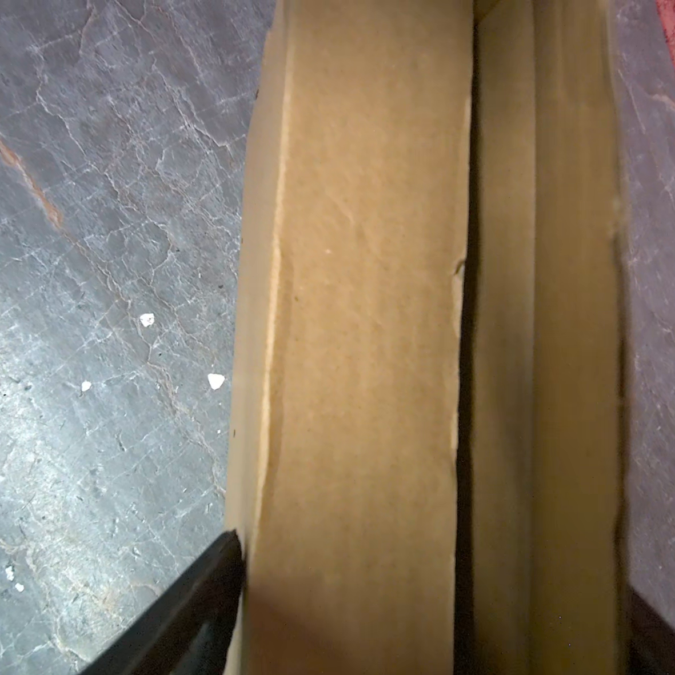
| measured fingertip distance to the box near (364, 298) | 6 centimeters. |
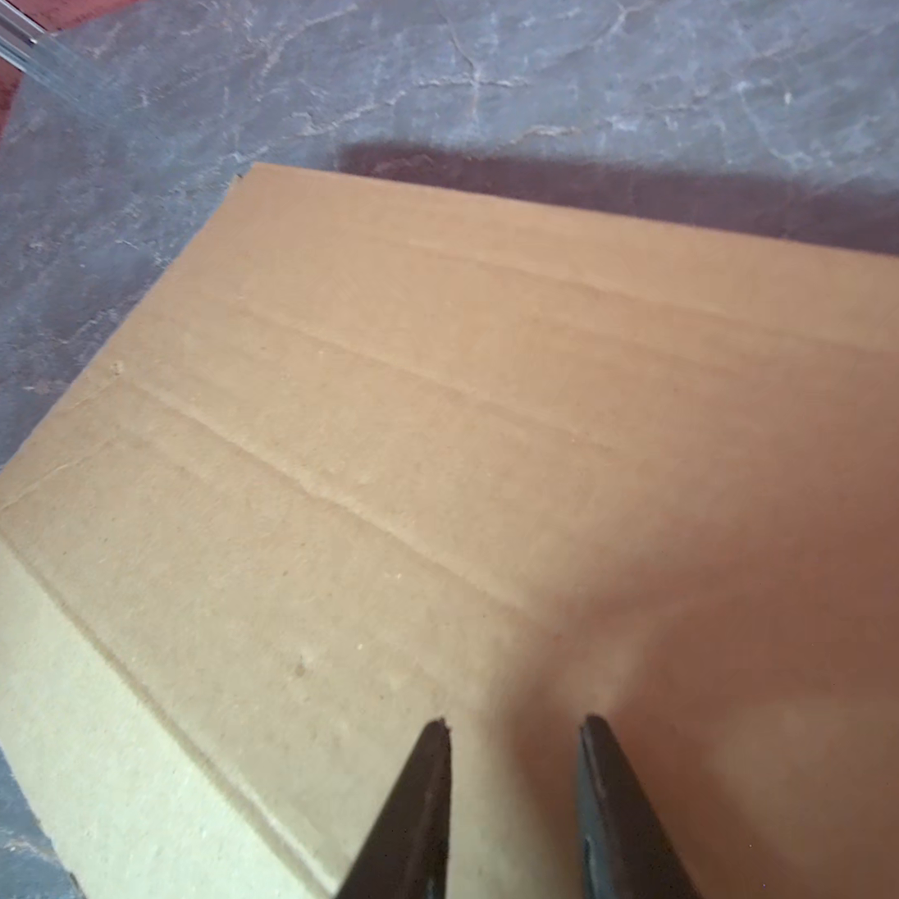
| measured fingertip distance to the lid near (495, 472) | 6 centimeters. |
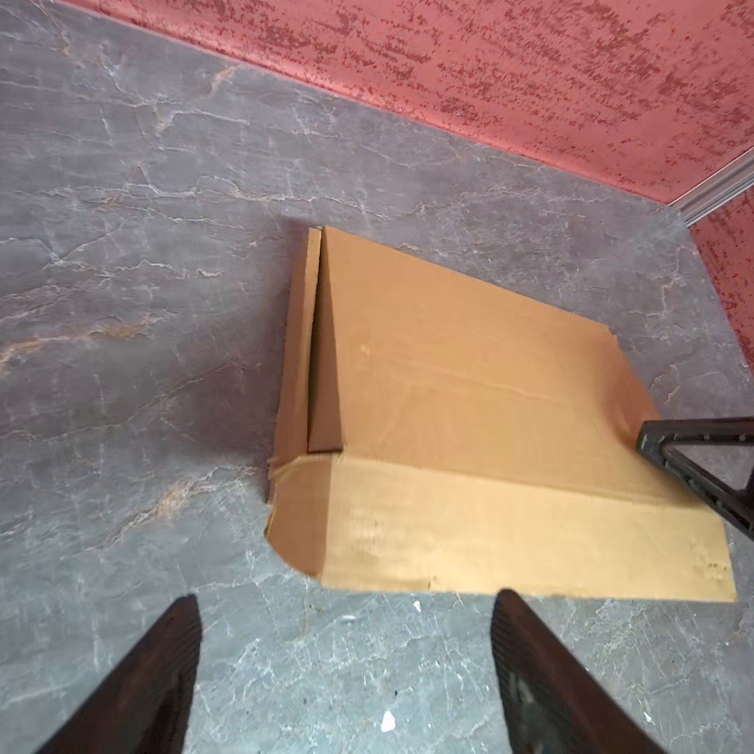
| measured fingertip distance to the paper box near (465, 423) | 14 centimeters. |
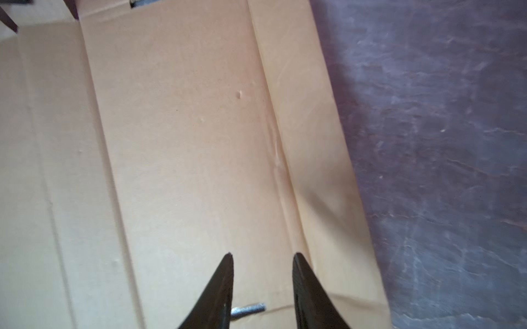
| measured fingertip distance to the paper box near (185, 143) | 12 centimeters. |
